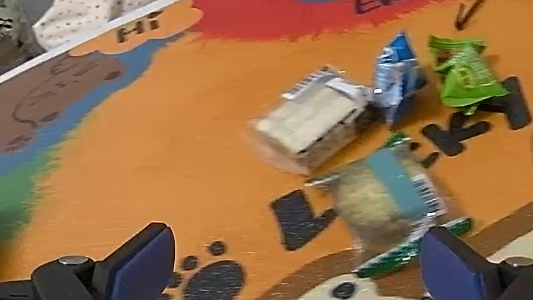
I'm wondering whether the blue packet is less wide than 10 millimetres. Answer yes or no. No.
